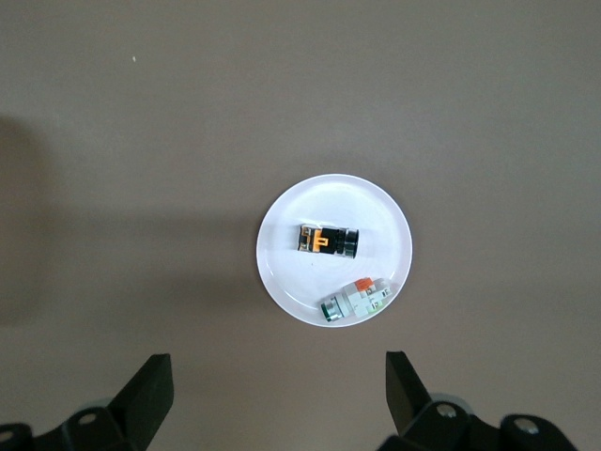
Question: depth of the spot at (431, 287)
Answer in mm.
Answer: In this image, the depth of the spot at (431, 287) is roughly 457 mm.

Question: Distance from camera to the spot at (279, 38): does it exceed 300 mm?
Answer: Yes.

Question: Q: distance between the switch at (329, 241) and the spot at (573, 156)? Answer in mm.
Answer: The spot at (573, 156) lies at a distance from the switch at (329, 241) of about 318 mm.

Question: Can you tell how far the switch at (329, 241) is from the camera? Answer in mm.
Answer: Seen from the camera, the switch at (329, 241) lies at a depth of 410 mm.

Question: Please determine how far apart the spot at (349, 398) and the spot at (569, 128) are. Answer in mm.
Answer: Going straight from the spot at (349, 398) to the spot at (569, 128) covers 434 mm.

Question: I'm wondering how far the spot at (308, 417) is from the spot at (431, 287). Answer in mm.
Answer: From the spot at (431, 287) to the spot at (308, 417) it is 235 mm.

